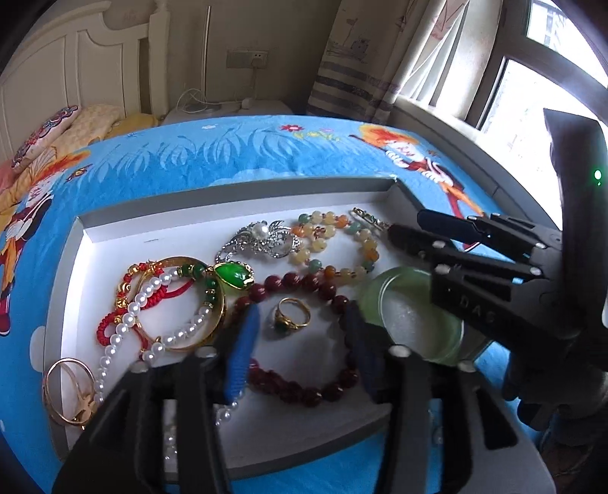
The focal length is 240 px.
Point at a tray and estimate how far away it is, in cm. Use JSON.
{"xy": [269, 434], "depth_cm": 9.0}
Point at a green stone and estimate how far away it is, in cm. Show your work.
Location: (235, 275)
Edge pixels: (214, 266), (253, 281)
Span in pixels = √((253 - 214)² + (281 - 266)²) = 42 px
Physical span ≈ 2.5 cm
Depth = focal length · physical span / span in pixels = 240 · 2.5 / 42 = 14.3 cm
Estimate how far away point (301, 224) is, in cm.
18.2
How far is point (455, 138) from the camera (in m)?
0.41
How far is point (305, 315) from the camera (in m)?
0.14
